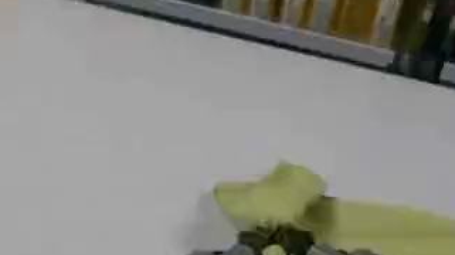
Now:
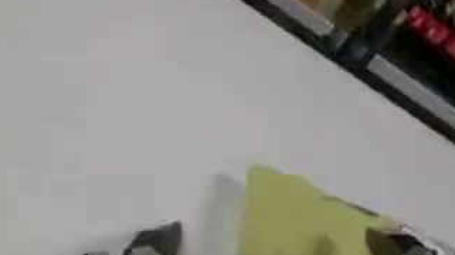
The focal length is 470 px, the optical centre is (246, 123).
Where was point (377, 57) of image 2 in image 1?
[447, 65]
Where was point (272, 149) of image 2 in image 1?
[328, 149]
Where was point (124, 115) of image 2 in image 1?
[179, 149]
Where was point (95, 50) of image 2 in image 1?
[150, 110]
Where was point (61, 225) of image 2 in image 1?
[133, 228]
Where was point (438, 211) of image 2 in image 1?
out of view
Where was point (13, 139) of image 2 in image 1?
[88, 179]
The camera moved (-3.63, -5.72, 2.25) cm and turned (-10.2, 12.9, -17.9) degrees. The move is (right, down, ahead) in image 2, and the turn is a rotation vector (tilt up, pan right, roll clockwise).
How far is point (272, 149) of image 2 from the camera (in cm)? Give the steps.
In image 1: (328, 149)
Lens distortion: small
Corrected for the turn = (328, 149) rotated by (10.2, -12.9, 17.9) degrees = (224, 74)
Parallax in y = 74 - 149 = -75 px
Pixels from centre = 74 - 123 = -49 px
Depth = (focal length · move down - pixels from centre · move ahead) / parallax = (470 · (-5.72) - (-49) · 2.25) / (-75) = (-2688.4 - (-110.25)) / (-75) = -2578.15 / (-75) = 34.4 cm
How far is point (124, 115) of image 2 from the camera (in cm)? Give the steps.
In image 1: (179, 149)
Lens distortion: small
Corrected for the turn = (179, 149) rotated by (10.2, -12.9, 17.9) degrees = (74, 24)
Parallax in y = 24 - 115 = -91 px
Pixels from centre = 24 - 123 = -99 px
Depth = (focal length · move down - pixels from centre · move ahead) / parallax = (470 · (-5.72) - (-99) · 2.25) / (-91) = (-2688.4 - (-222.75)) / (-91) = -2465.65 / (-91) = 27.1 cm
